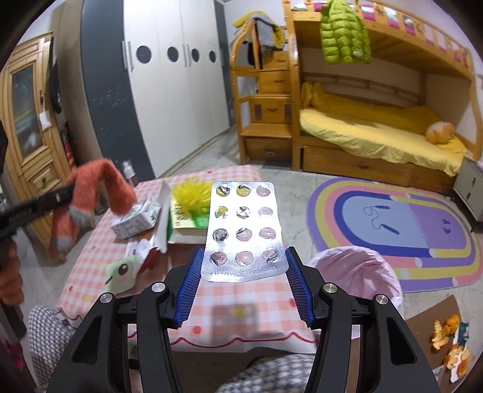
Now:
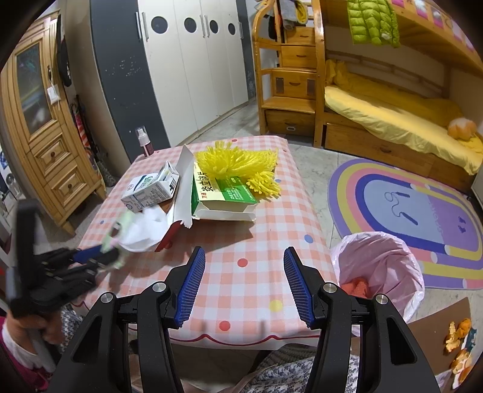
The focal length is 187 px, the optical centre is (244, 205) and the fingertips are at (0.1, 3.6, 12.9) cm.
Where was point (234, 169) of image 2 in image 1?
[203, 200]
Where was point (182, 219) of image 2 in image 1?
[158, 245]
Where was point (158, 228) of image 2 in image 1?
[141, 252]
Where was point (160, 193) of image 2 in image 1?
[143, 223]
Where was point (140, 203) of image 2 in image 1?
[127, 231]
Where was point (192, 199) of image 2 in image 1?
[168, 227]
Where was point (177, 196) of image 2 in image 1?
[157, 224]
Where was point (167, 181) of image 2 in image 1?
[149, 213]
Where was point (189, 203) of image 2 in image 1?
[165, 231]
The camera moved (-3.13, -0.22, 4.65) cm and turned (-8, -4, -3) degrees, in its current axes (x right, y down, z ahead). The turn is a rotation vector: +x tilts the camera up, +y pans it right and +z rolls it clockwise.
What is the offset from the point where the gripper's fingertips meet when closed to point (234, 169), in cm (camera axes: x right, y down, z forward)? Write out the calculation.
In image 1: (203, 200)
Lens distortion: small
With the camera's turn undone = (203, 200) rotated by (8, 4, 3) degrees = (217, 172)
Shift in x = 217 − 234 = -17 px
Pixels from centre = 217 − 244 = -27 px
Depth = (focal length × move right − pixels from centre × move ahead) / shift = (187 × (-3.13) − (-27) × 4.65) / (-17) = (-585.31 − (-125.55)) / (-17) = -459.76 / (-17) = 27.0 cm
Right of the camera = (x − centre x) × depth / focal length = (234 − 244) × 27.0 / 187 = -1.4 cm
Down from the camera = (y − centre y) × depth / focal length = (169 − 205) × 27.0 / 187 = -5.2 cm
Offset = (right, down, depth) − fingertips = (-1.4, -5.2, 27.0) − (0.1, 3.6, 12.9) = (-1.5, -8.8, 14.1) cm
Between the fingers? no
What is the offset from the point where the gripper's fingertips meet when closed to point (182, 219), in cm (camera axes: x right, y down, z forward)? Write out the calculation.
In image 1: (158, 245)
Lens distortion: small
With the camera's turn undone = (158, 245) rotated by (8, 4, 3) degrees = (174, 214)
Shift in x = 174 − 182 = -8 px, too small to triangulate
Depth by eye ≈ 21.7 cm
Right of the camera ≈ -7.5 cm
Down from the camera ≈ 1.6 cm
Offset = (right, down, depth) − fingertips = (-7.5, 1.6, 21.7) − (0.1, 3.6, 12.9) = (-7.6, -2.0, 8.8) cm
Between the fingers? no
